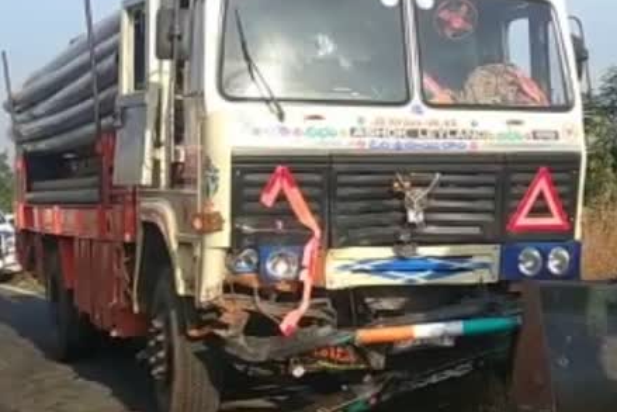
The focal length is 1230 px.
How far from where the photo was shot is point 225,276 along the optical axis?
7.05m

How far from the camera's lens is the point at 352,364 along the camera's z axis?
713 centimetres

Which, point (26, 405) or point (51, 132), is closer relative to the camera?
point (26, 405)

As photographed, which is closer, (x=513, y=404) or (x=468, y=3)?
(x=513, y=404)

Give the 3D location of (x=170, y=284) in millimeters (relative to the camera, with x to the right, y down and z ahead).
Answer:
(-879, 503, 7918)

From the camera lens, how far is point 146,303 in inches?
335

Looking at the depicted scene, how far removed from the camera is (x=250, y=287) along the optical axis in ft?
23.1

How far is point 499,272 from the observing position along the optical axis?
295 inches

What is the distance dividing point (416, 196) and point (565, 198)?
40.7 inches

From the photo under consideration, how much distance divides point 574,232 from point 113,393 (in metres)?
4.29

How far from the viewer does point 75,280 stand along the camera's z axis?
11.0 metres

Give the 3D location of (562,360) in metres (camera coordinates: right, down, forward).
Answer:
(1.27, 0.77, 6.09)

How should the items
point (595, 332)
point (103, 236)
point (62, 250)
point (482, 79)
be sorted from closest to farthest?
point (595, 332), point (482, 79), point (103, 236), point (62, 250)

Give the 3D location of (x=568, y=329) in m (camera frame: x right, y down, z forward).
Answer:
(1.33, 0.63, 6.25)

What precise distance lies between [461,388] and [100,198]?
10.5ft

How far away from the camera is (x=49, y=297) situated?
12.6 meters

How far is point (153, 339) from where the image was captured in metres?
8.24

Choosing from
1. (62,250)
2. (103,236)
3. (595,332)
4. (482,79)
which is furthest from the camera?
(62,250)

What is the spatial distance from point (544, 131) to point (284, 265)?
187 centimetres

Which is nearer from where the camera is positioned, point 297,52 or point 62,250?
point 297,52

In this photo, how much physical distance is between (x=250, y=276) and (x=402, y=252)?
3.00ft

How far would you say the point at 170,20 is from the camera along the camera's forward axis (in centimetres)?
747

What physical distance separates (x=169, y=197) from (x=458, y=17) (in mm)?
2147
